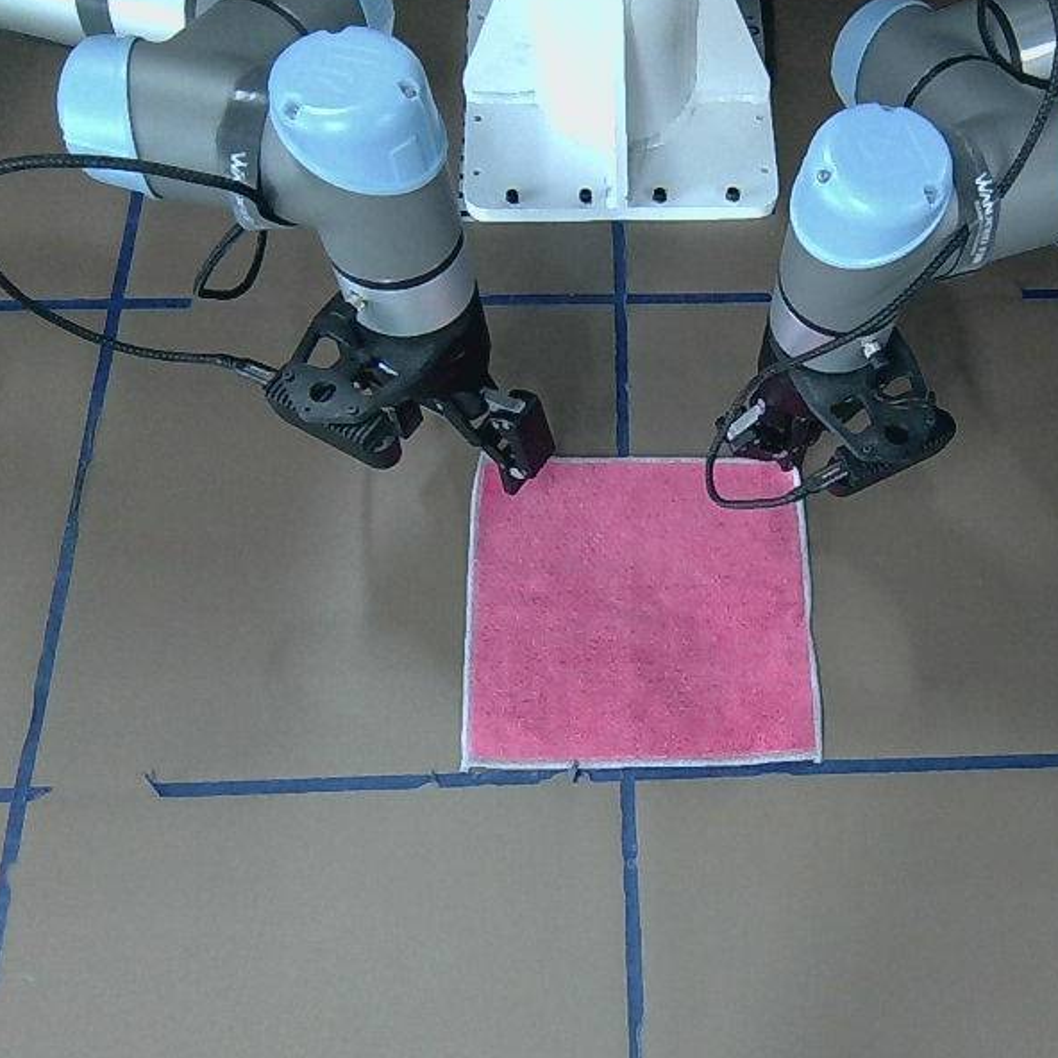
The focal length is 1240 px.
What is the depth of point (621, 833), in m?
0.816
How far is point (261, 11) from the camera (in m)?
0.659
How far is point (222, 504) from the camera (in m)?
0.898
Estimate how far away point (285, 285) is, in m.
0.981
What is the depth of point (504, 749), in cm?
83.1
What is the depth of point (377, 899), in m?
0.789
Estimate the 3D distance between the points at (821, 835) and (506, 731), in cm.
22.2
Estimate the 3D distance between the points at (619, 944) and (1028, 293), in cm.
61.4
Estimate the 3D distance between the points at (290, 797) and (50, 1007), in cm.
18.3
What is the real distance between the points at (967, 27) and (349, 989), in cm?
69.1
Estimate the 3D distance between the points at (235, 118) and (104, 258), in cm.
46.5
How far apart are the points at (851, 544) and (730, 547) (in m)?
0.091
